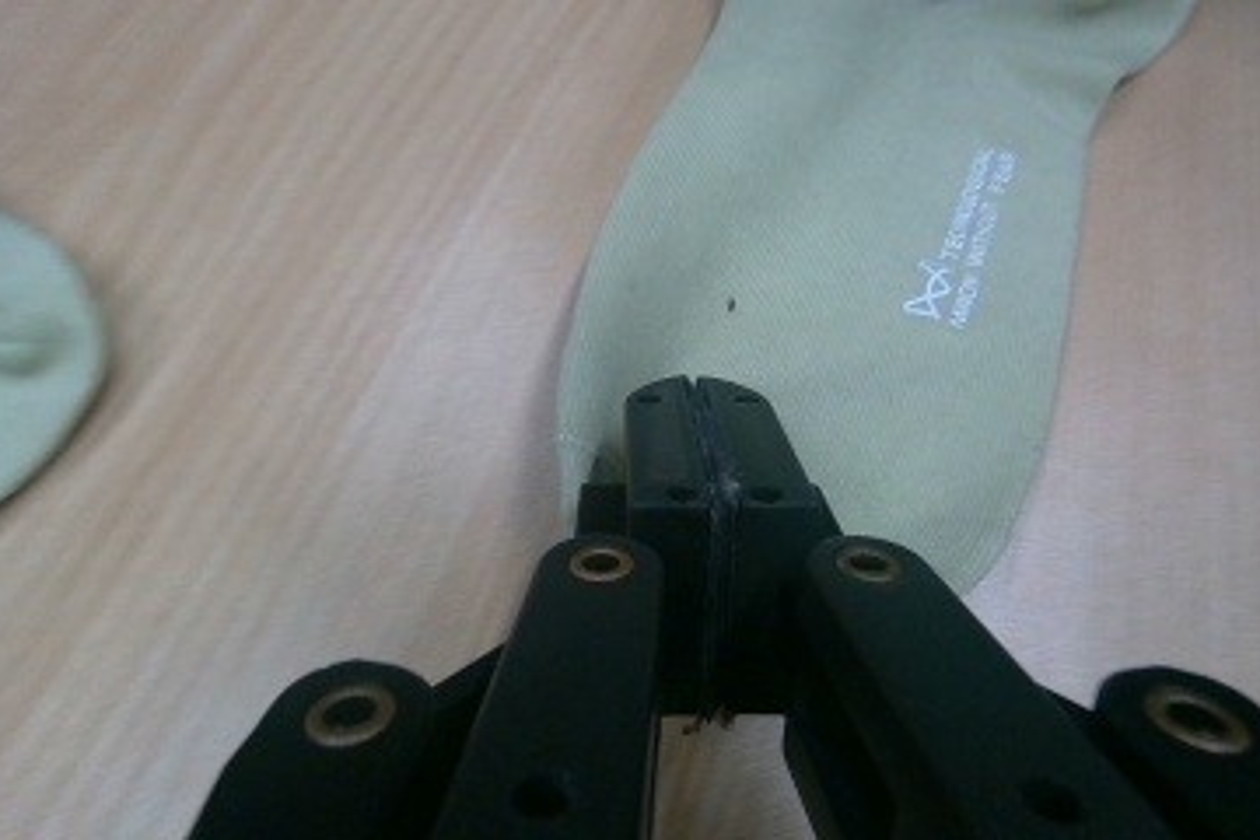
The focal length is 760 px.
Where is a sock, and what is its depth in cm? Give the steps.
Pixel: (855, 211)
Endpoints: (632, 175), (1066, 322)
Size in pixels = √((1066 − 632)² + (322 − 175)²) = 458 px
True size ≈ 7.8 cm
Distance from the camera = focal length × true size ÷ size in pixels = 760 × 7.8 ÷ 458 = 12.9 cm
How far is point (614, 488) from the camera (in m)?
0.088
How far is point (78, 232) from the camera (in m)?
0.143
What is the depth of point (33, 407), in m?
0.121
